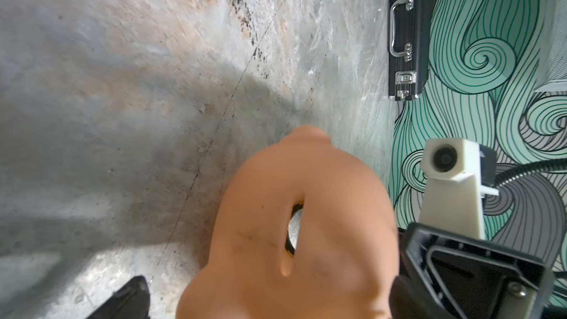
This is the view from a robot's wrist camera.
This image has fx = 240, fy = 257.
how much to nudge the hand left or right for the peach piggy bank at pixel (277, 304)
Give it in cm. Just the number. Use signs: + is left.
Answer: -0.3
Up or down from the gripper's aim in the wrist cam: how far to the peach piggy bank at pixel (277, 304) in cm? Just the number. Use signs: + is up.
Answer: -0.6
What depth does the camera see the peach piggy bank at pixel (277, 304) at in cm? Just the number.
Answer: 9.4
